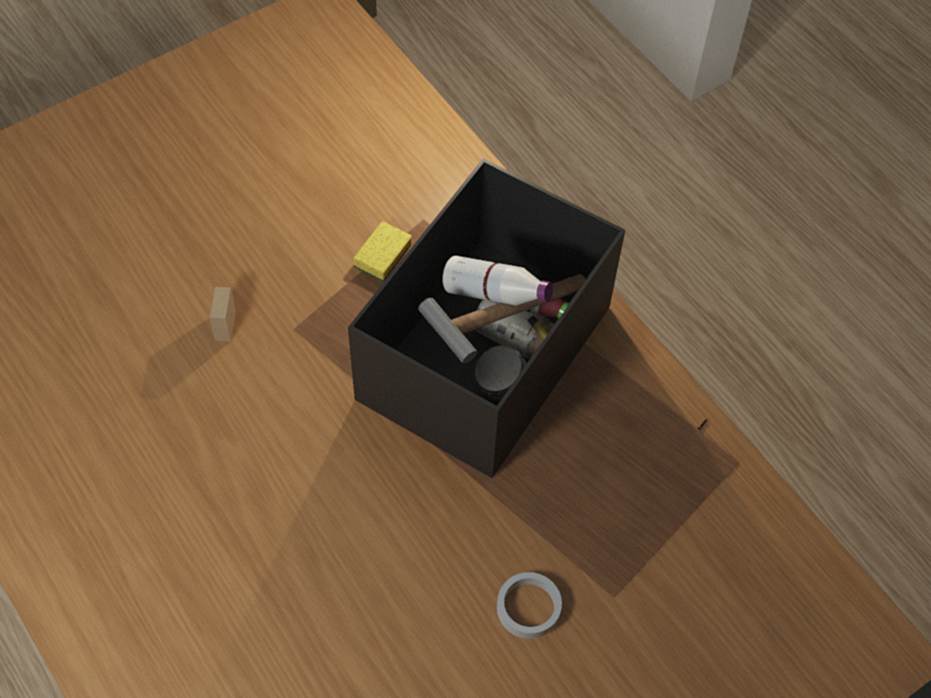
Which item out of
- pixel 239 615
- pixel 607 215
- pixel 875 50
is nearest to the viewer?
pixel 239 615

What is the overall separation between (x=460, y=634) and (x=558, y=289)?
0.563 m

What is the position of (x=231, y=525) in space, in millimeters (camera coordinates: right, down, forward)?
(-357, 270, 2141)

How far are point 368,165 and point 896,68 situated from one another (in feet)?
5.870

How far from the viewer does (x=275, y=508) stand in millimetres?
2158

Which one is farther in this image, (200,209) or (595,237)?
(200,209)

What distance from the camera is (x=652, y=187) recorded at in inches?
135.64

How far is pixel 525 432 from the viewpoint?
223.3 centimetres

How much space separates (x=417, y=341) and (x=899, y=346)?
1409 mm

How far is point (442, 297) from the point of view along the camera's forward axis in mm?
2359

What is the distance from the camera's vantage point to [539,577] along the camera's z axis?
2083 millimetres

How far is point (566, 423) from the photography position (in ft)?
7.361

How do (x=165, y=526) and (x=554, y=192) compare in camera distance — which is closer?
(x=165, y=526)

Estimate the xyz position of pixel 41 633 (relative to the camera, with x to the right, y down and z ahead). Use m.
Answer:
(-0.619, 0.416, 2.046)

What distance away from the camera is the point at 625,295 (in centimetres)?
327.8

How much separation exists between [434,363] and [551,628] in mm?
485

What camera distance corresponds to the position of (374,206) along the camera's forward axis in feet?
8.074
